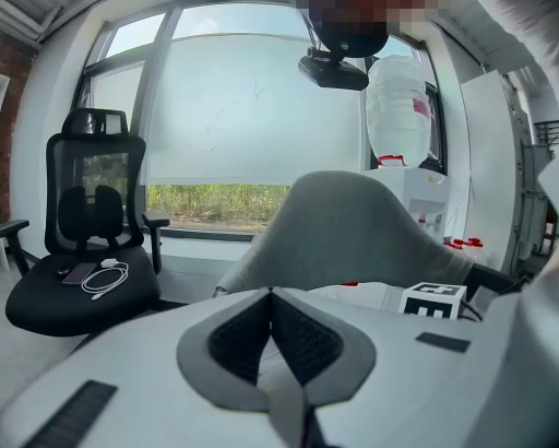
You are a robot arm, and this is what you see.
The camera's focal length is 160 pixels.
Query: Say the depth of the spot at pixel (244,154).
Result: 99.3 centimetres
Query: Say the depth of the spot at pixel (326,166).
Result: 107.2 centimetres
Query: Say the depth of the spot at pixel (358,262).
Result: 36.9 centimetres
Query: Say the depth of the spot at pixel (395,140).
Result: 50.3 centimetres
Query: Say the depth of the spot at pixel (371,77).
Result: 48.8 centimetres
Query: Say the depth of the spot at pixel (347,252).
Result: 36.3 centimetres
